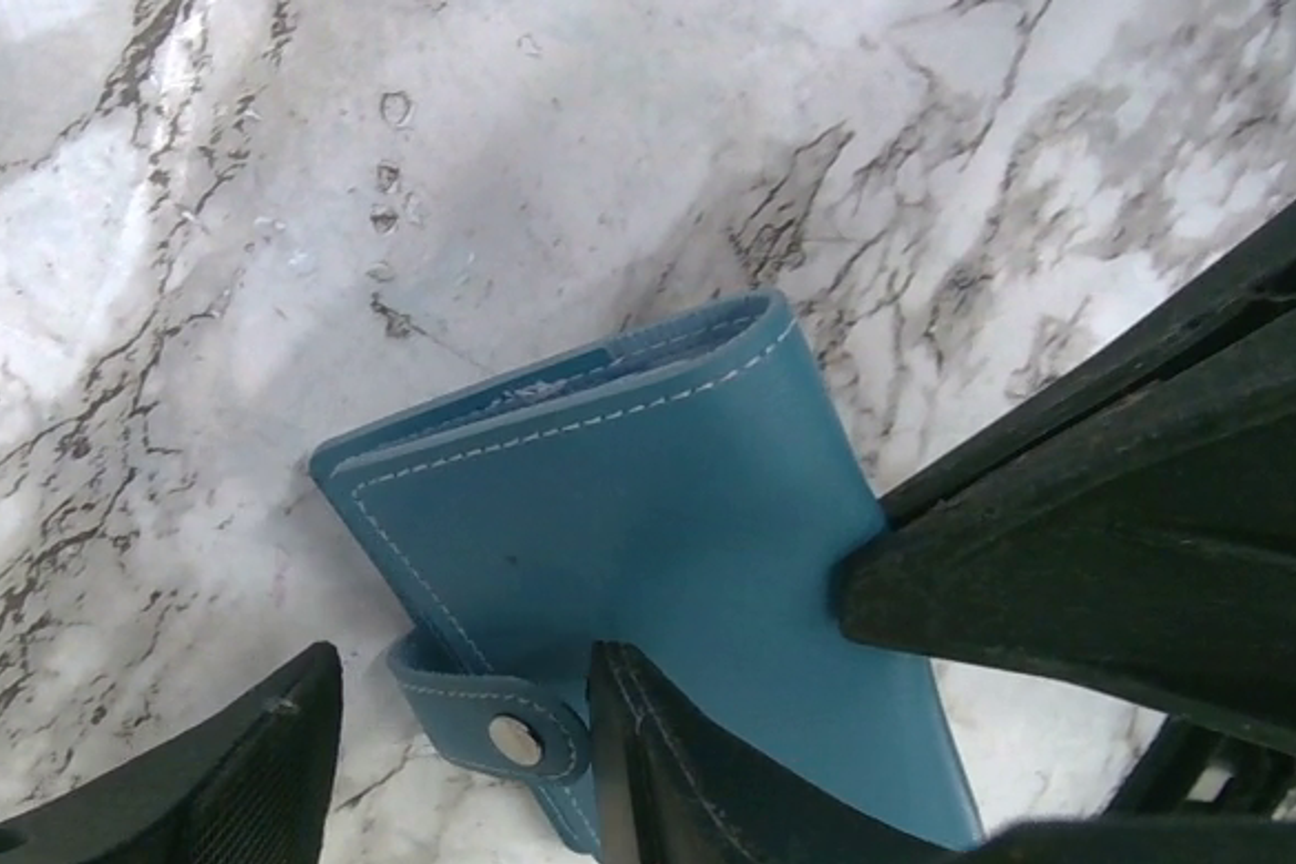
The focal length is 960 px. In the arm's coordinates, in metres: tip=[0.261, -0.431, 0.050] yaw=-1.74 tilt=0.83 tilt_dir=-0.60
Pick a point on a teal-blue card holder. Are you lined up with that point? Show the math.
Teal-blue card holder: at (650, 508)
Where the gripper would land if lowered vertically: (431, 642)
Offset right in the picture ≈ 0.017 m
Offset up in the picture ≈ 0.025 m
Picture right, in the arm's axes = (cos(yaw), sin(yaw)) = (cos(-1.74), sin(-1.74)) = (-0.168, -0.986)
Picture up, in the arm's axes = (-sin(yaw), cos(yaw)) = (0.986, -0.168)
Move = offset right · picture right + offset up · picture up = 0.017 · (-0.168, -0.986) + 0.025 · (0.986, -0.168) = (0.022, -0.021) m
New position = tip + move = (0.261, -0.431) + (0.022, -0.021) = (0.283, -0.452) m
Distance to move = √(0.022² + (-0.021)²) = 0.030 m
Lined up (within 0.02 m)? 0.030 ≥ 0.02, so no
